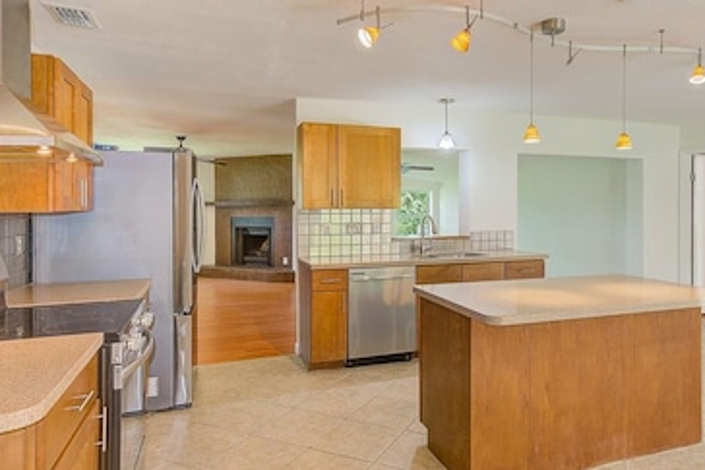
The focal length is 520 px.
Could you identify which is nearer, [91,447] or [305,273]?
[91,447]

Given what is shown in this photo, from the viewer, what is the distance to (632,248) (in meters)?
6.02

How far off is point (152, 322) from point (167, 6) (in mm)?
1697

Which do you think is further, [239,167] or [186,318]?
[239,167]

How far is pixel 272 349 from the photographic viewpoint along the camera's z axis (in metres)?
5.05

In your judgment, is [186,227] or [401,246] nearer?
[186,227]

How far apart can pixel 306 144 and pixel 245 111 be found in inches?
55.3

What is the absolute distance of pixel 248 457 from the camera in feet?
9.44

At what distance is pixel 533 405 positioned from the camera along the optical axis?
244cm

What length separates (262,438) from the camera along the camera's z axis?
3.11 metres

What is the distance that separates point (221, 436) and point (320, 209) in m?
2.06

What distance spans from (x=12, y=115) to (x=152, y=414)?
216 centimetres

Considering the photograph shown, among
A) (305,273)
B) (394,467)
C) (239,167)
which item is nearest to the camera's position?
(394,467)

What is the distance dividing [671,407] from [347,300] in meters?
2.42

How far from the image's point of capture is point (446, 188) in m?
8.43

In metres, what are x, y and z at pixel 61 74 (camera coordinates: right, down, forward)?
(-1.53, -0.86, 2.94)

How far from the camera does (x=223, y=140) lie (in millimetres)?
7902

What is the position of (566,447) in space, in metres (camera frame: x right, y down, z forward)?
(1.08, 1.06, 2.52)

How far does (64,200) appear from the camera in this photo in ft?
9.85

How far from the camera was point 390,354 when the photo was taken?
14.7 feet

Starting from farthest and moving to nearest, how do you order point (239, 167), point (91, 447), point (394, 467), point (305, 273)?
1. point (239, 167)
2. point (305, 273)
3. point (394, 467)
4. point (91, 447)

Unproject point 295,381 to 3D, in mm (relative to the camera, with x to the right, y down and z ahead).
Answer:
(-409, 1118, 4076)

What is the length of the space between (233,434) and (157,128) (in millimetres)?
4832
